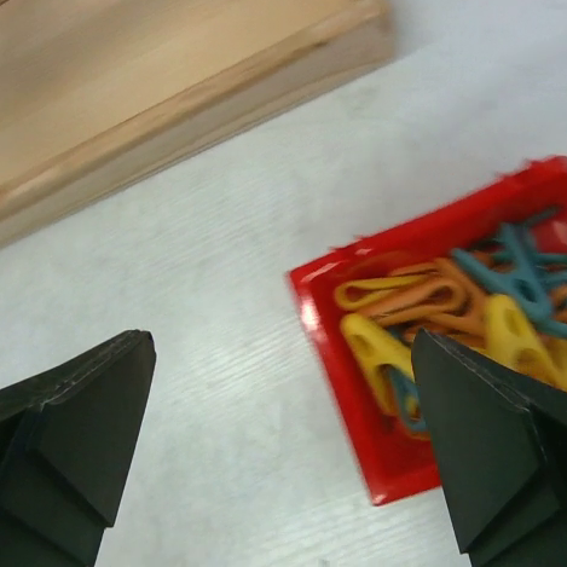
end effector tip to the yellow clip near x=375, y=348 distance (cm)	10.1
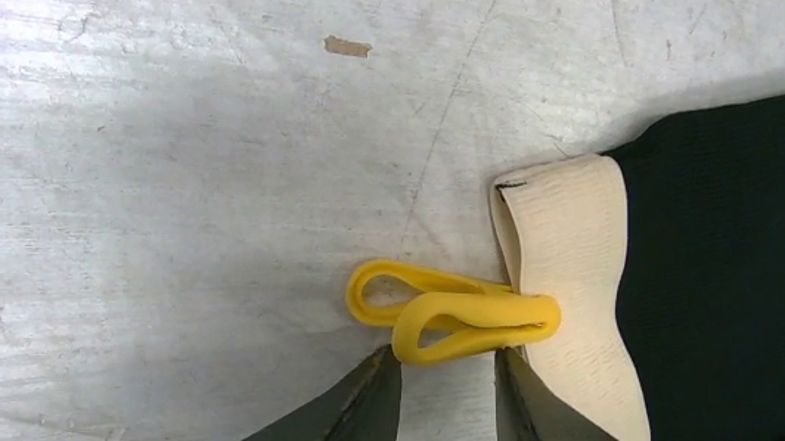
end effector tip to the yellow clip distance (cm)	1.4
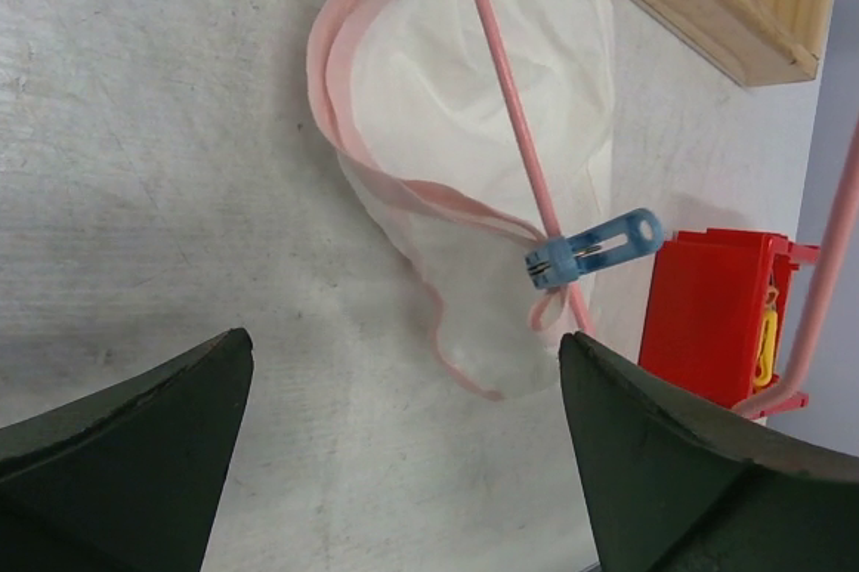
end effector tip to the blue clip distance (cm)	4.9
